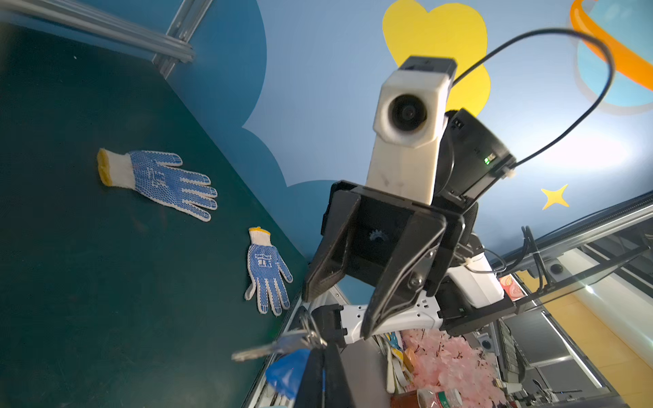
(1) Tell me how far into the scene the spot at pixel (206, 30) sits, measured from the camera. [mm]
Solution: Depth: 603 mm.
(2) Which of the two, the spot at pixel (589, 188) or the spot at pixel (81, 238), is further from the camera?
Solution: Farther: the spot at pixel (589, 188)
(3) Does the spot at pixel (584, 40) fall at a range of less than 300 mm from the camera? True or false?
Solution: False.
(4) Depth estimate for the spot at pixel (51, 301), please. [mm]
Solution: 279 mm.
(5) Determine whether the spot at pixel (439, 391) is located at a distance greater than 300 mm from the camera. True or false?
Solution: True.
(6) At what distance from the camera does the spot at pixel (173, 85) appear (mm)?
Solution: 672 mm or so.
